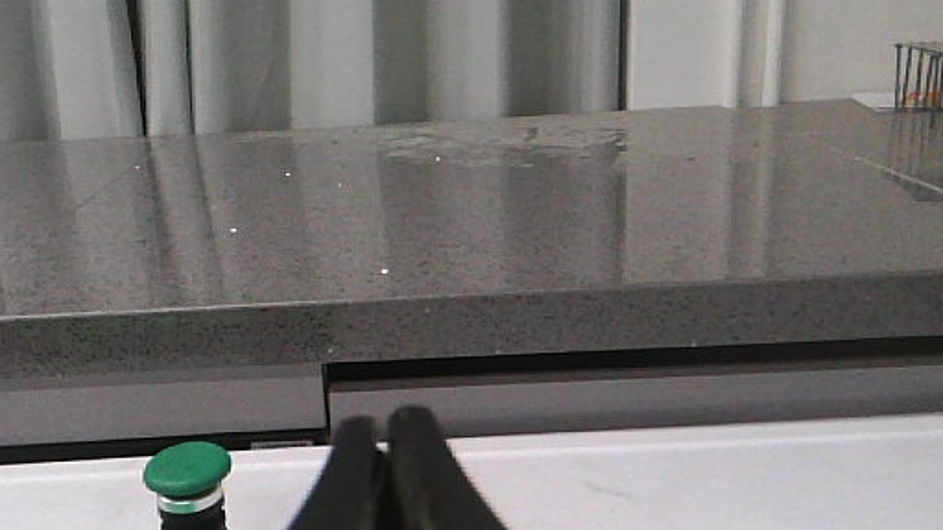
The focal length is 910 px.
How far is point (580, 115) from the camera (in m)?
1.115
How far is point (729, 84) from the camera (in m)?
1.113
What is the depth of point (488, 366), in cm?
57.2
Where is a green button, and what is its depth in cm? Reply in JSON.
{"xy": [183, 471], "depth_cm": 39.9}
